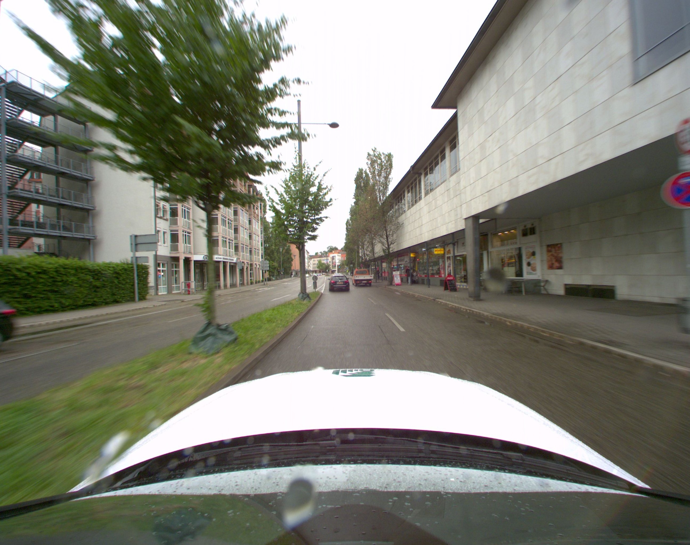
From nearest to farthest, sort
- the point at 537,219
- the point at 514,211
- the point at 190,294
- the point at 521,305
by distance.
the point at 521,305 → the point at 514,211 → the point at 537,219 → the point at 190,294

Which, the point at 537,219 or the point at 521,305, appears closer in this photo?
the point at 521,305

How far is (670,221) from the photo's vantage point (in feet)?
26.2

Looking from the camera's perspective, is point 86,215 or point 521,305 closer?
point 521,305

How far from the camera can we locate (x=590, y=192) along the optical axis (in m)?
8.61

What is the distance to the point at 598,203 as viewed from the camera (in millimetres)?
10062

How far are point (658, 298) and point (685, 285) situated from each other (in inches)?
29.4

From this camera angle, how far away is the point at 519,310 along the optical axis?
345 inches

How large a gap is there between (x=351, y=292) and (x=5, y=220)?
31417 mm

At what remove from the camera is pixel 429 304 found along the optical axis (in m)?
12.1

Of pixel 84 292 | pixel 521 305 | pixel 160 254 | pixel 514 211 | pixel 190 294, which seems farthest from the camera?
pixel 160 254

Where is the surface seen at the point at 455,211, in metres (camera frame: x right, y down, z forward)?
(6.59, -3.63, 16.12)

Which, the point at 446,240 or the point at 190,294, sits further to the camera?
the point at 190,294

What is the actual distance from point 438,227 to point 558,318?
12.2 m

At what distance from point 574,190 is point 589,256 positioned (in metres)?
3.76

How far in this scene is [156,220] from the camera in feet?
83.7

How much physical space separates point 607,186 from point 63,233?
1447 inches

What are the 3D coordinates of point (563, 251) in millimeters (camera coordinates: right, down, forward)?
(9603, -852, 11576)

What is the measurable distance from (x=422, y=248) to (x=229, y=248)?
26016mm

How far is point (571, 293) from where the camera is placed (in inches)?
447

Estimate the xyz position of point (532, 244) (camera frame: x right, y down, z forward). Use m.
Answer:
(9.42, -1.35, 13.31)

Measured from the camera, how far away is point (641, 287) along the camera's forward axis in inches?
346

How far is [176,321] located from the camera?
9.51 metres
